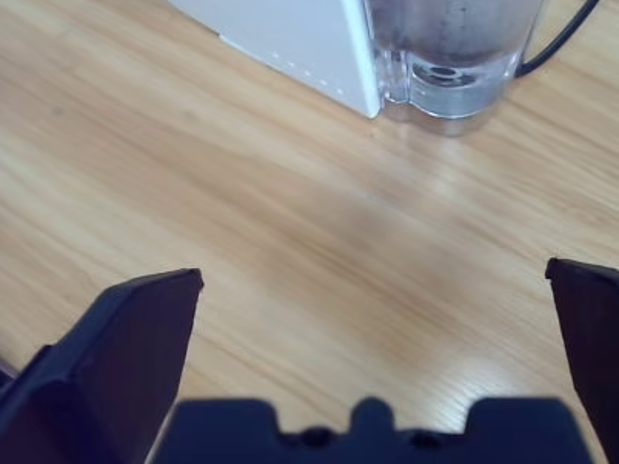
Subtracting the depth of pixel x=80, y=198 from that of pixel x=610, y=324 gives -27 centimeters.
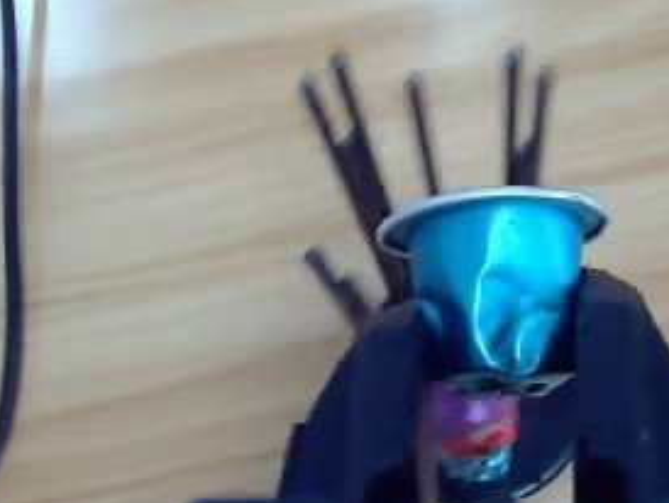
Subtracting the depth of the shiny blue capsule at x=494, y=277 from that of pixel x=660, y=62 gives 25 centimeters.
